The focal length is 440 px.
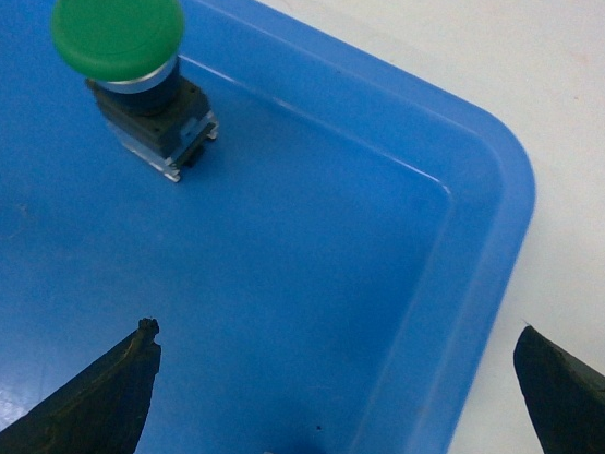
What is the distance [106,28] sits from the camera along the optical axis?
125mm

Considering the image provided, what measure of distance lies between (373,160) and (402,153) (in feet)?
0.044

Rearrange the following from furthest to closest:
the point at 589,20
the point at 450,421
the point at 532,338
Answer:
the point at 589,20, the point at 450,421, the point at 532,338

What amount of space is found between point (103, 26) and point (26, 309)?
0.115 meters

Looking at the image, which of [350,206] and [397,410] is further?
[350,206]

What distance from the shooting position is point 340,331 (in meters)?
0.178

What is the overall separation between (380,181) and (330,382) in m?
0.090

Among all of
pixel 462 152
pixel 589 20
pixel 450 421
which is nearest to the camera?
pixel 450 421

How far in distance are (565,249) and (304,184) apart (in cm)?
12.3

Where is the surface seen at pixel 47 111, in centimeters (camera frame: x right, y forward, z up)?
(-11.6, 19.7, 5.2)

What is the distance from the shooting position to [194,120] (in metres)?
0.166

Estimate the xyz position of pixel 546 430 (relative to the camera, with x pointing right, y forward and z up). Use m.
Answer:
(0.051, 0.089, -0.042)

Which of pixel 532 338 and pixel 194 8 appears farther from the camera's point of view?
pixel 194 8

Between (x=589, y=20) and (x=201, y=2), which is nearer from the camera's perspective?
(x=201, y=2)

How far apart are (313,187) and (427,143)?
5.3cm

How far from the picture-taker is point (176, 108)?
155mm

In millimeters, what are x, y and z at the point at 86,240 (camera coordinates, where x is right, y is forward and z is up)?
(-90, 181, -6)

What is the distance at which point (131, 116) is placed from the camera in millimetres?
154

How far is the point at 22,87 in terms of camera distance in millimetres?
200

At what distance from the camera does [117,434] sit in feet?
0.262

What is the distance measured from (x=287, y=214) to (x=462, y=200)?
7.7 centimetres

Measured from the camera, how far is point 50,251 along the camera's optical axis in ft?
0.586

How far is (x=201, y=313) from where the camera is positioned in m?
0.176
